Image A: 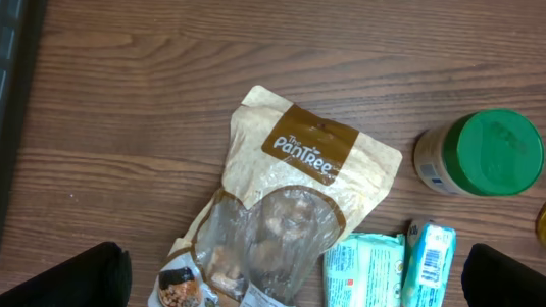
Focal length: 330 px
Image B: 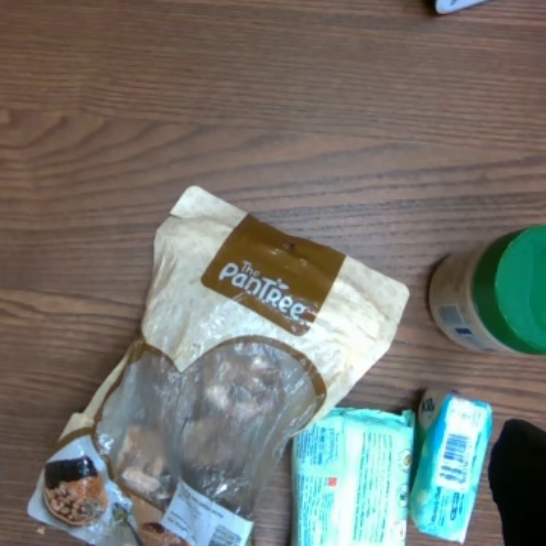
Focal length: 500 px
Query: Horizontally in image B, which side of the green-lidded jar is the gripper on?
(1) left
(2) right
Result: (1)
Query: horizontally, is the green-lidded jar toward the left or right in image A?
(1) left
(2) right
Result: (2)
